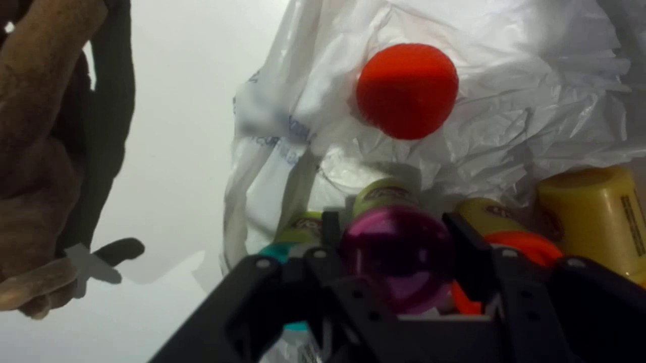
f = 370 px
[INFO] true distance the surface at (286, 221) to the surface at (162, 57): 11 cm.
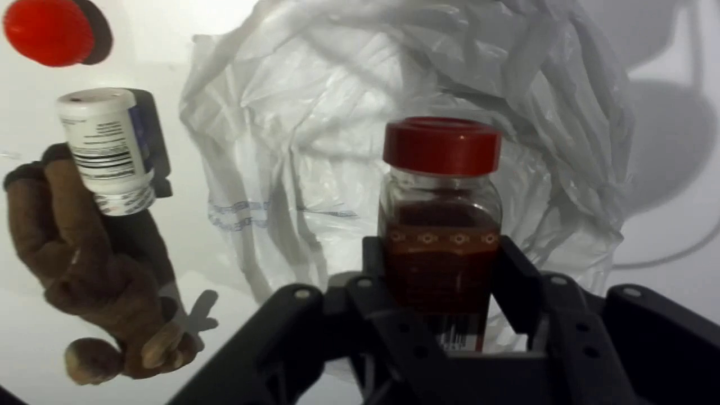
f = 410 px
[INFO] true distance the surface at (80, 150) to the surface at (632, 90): 39 cm.
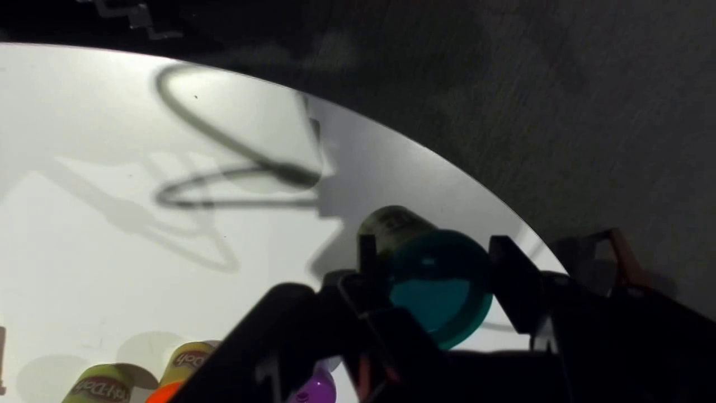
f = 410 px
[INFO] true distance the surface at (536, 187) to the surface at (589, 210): 19 cm.
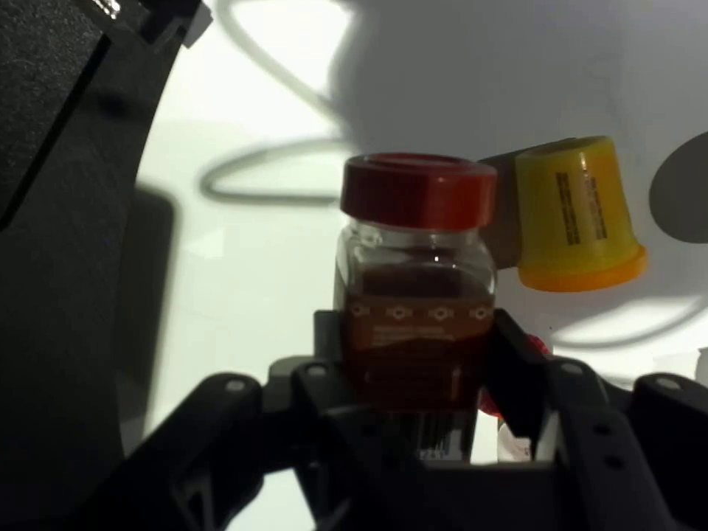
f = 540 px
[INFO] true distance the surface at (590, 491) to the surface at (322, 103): 20 cm.
